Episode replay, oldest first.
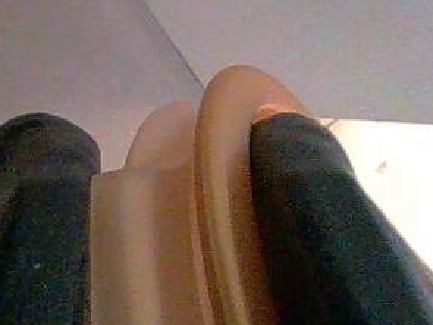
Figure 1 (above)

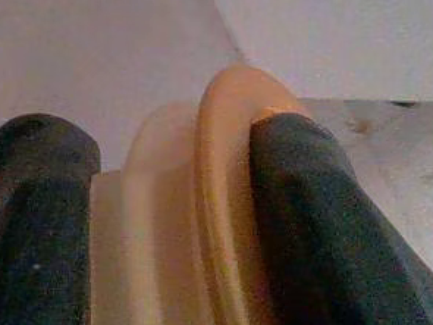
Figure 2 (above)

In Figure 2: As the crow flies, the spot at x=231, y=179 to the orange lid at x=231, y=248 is 1 cm.
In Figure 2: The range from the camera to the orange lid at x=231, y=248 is 7 cm.
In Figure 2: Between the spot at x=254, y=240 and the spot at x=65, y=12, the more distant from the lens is the spot at x=65, y=12.
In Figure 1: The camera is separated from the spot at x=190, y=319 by 7 cm.
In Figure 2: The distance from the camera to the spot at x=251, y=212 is 8 cm.
